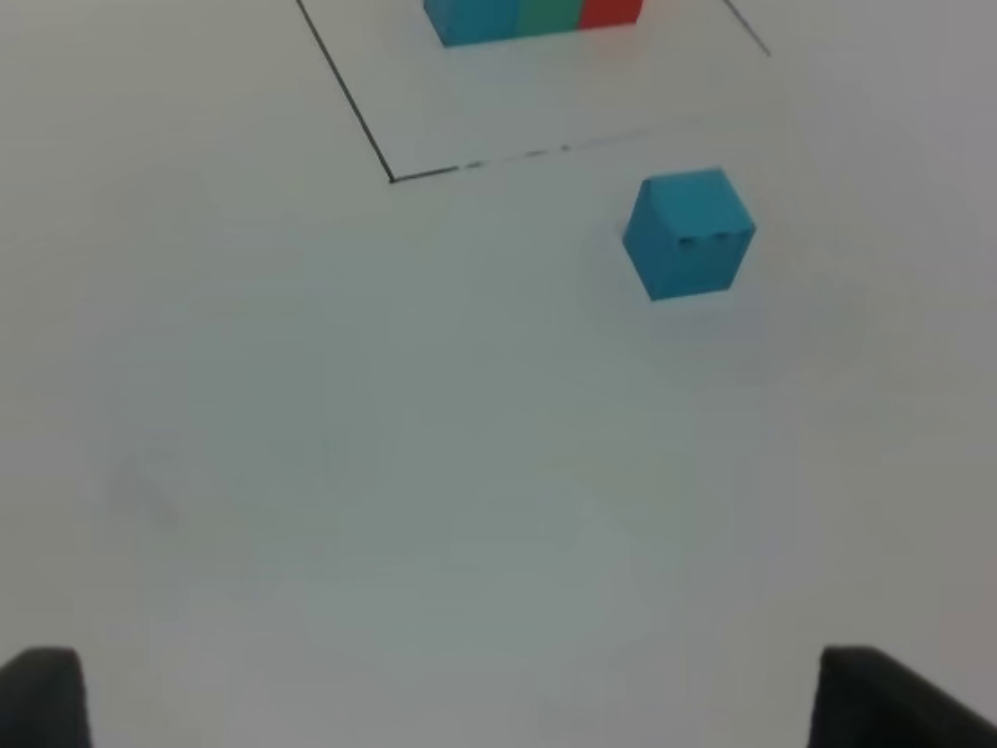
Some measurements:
The physical width of the blue block at x=691, y=231 comes out to 60 mm.
Looking through the camera, the blue block at x=691, y=231 is about 479 mm away.
distance from the green block at x=561, y=9 to the red block at x=613, y=4 is roughly 31 mm
